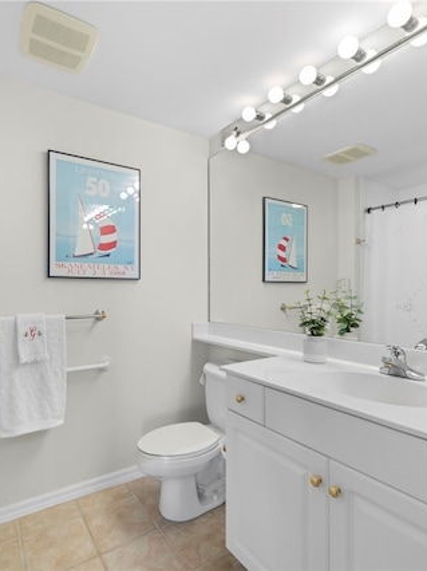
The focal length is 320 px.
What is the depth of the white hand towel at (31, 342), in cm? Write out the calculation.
Edges: (29, 314), (33, 363)
Physical size ≈ 24.3 cm
Size in the image = √((33 − 29)² + (363 − 314)²) = 49 px
Depth = focal length × physical size / size in the image = 320 × 24.3 / 49 = 158.7 cm
